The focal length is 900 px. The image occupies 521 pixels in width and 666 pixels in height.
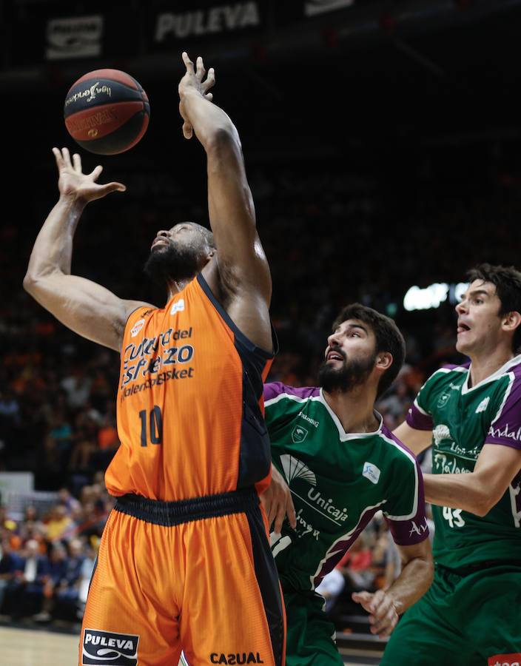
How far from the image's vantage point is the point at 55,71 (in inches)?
728

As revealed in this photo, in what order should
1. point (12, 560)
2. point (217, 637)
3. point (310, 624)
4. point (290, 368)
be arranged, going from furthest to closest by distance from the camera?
point (290, 368)
point (12, 560)
point (310, 624)
point (217, 637)

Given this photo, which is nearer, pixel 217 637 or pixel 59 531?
pixel 217 637

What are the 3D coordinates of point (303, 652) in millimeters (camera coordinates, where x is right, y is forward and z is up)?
(171, 3541, -1260)

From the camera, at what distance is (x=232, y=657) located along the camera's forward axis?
2.82 meters

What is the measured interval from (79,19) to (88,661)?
1731 cm

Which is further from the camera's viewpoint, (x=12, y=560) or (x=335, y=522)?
(x=12, y=560)

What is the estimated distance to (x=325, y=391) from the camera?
388 centimetres

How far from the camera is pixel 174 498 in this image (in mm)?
2967

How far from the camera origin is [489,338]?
13.7 feet

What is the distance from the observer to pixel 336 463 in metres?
3.71

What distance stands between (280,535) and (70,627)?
25.1ft

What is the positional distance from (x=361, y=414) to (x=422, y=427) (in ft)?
2.61

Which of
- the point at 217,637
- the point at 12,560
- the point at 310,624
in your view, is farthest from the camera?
the point at 12,560

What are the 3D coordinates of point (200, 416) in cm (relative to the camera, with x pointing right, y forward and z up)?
(-20, 296, -27)

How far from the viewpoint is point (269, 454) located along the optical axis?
3059 mm

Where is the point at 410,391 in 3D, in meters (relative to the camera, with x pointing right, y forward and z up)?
(2.20, 13.17, -0.86)

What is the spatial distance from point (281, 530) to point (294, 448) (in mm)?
338

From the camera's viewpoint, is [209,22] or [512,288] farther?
[209,22]

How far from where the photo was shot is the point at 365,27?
52.3 feet

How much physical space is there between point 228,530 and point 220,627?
11.8 inches

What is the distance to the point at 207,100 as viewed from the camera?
3289 millimetres

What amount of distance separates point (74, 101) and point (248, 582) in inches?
93.4
